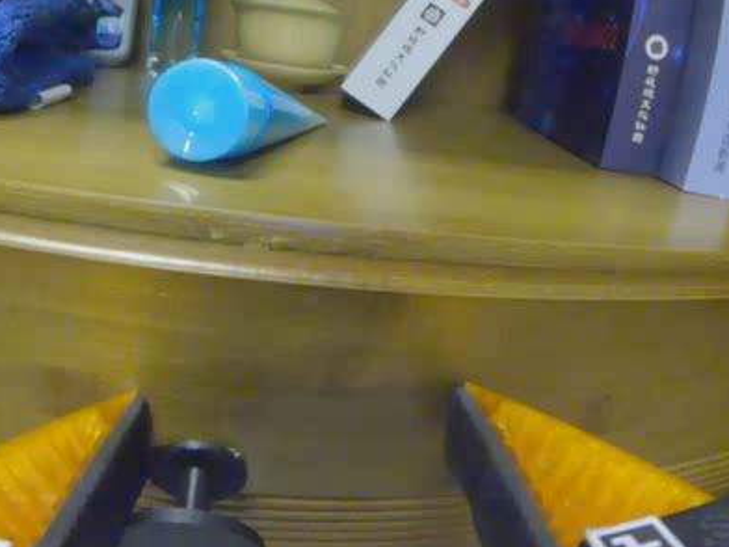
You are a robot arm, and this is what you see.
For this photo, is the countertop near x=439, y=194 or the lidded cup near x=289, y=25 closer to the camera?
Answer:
When the countertop near x=439, y=194 and the lidded cup near x=289, y=25 are compared by distance to the camera, the closer is the countertop.
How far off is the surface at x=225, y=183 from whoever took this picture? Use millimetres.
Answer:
From where the picture was taken, the surface at x=225, y=183 is about 159 millimetres away.
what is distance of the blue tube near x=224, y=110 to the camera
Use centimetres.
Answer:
Seen from the camera, the blue tube near x=224, y=110 lies at a depth of 16.1 centimetres.
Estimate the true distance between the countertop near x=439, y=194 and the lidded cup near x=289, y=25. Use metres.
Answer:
The distance from the countertop near x=439, y=194 to the lidded cup near x=289, y=25 is 0.226 metres.
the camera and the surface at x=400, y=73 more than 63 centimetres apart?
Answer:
No.
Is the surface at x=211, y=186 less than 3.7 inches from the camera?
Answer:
No.
